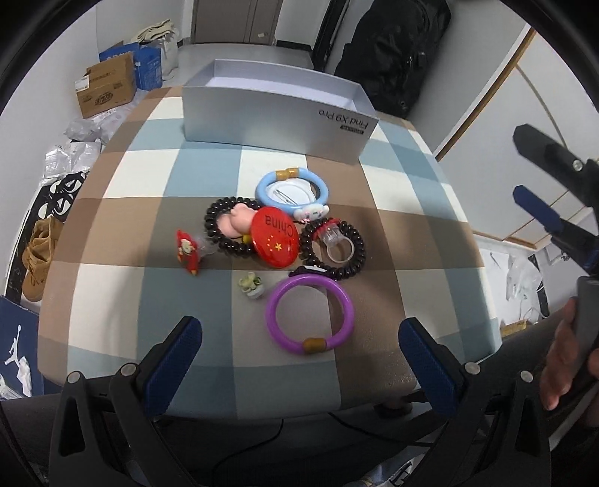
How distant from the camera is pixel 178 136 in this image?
0.195 metres

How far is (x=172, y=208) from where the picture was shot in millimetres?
158

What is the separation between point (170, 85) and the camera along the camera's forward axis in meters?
0.930

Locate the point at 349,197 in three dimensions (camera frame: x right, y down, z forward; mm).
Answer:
(46, -53, 204)

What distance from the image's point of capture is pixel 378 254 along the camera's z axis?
0.182 meters

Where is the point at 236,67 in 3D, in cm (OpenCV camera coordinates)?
(-7.4, -22.1, 19.7)

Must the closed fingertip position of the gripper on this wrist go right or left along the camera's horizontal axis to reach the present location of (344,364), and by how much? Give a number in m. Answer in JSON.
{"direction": "right", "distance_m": 0.030}

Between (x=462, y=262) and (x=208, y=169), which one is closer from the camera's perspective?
(x=208, y=169)

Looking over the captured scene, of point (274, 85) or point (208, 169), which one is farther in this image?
point (274, 85)

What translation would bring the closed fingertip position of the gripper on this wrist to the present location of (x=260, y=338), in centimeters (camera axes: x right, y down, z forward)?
(-2.3, 1.5, 0.3)

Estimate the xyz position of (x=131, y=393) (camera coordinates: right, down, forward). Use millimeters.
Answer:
(-52, 43, 48)

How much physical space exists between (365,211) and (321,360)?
0.438 feet

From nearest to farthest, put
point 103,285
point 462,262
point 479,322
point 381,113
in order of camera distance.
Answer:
1. point 103,285
2. point 479,322
3. point 462,262
4. point 381,113

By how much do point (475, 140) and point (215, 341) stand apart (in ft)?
1.915

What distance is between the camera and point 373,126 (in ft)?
0.602

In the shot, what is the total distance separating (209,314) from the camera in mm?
132

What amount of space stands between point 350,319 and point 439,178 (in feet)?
0.839

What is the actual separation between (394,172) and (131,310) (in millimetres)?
285

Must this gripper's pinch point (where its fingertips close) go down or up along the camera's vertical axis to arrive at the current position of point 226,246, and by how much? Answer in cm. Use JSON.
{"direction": "up", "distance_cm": 4.0}

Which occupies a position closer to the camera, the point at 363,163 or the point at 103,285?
the point at 103,285

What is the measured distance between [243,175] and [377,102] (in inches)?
17.17

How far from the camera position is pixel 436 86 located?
347 millimetres

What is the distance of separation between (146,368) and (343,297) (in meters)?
0.116

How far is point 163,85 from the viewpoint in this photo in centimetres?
92.3

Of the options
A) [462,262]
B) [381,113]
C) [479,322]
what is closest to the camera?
[479,322]

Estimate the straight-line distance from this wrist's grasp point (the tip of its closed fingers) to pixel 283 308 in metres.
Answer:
0.018

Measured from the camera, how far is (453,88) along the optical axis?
30.2cm
